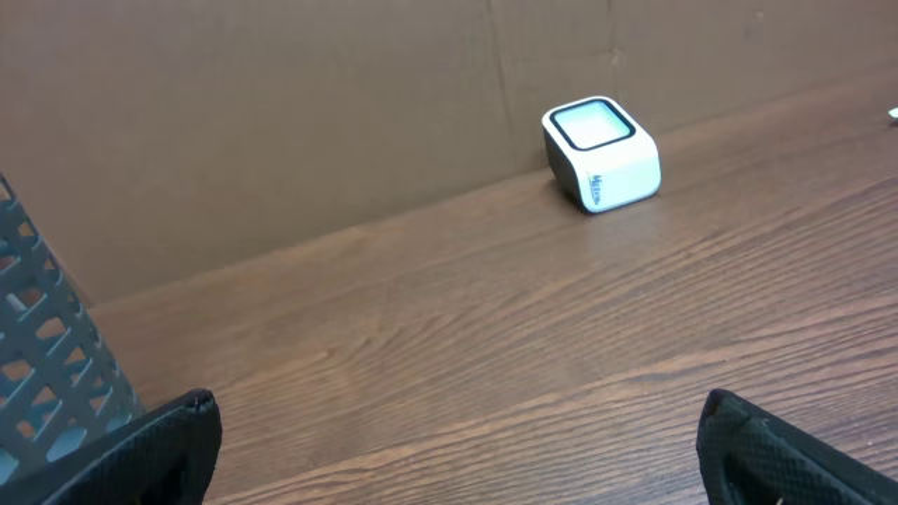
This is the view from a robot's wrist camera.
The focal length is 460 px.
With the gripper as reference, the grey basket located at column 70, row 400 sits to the left.
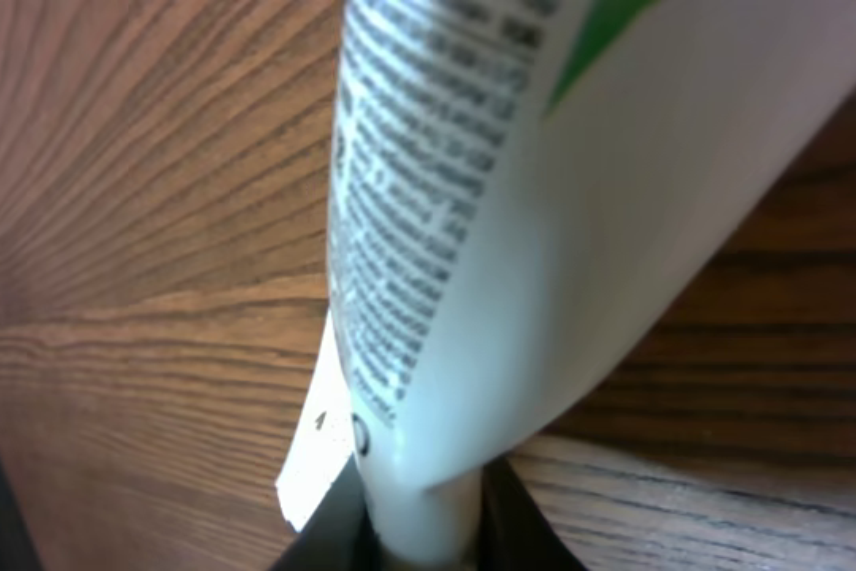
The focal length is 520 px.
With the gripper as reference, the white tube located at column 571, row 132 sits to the right.
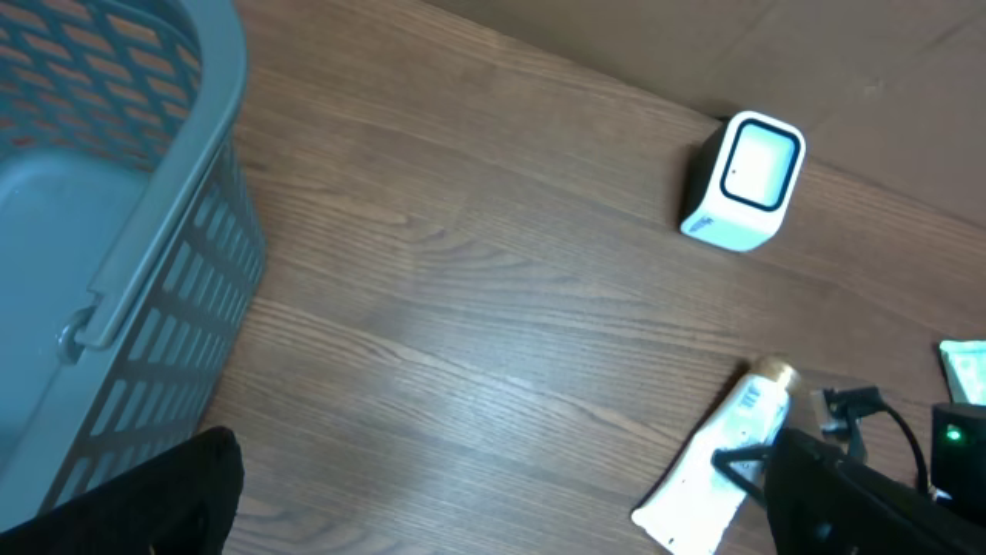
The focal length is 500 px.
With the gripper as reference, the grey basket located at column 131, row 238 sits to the left.
